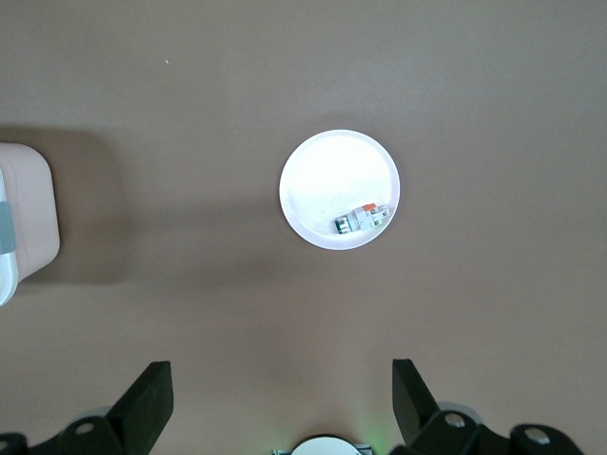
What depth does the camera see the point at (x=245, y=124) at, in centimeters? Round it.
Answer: 57cm
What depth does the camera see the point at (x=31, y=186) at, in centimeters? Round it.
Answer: 53cm
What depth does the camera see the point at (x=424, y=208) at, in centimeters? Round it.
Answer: 59cm
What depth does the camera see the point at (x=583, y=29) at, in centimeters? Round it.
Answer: 53cm
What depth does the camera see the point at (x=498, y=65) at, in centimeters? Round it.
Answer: 54cm
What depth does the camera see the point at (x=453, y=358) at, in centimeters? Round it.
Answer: 65cm
